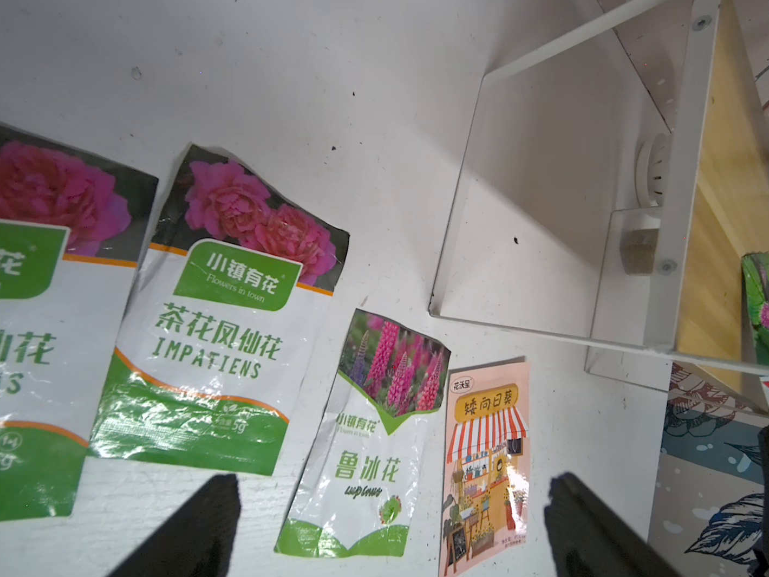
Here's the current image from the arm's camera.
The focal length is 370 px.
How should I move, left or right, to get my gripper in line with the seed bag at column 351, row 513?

left

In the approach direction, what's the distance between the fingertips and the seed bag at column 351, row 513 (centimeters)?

9.4 cm

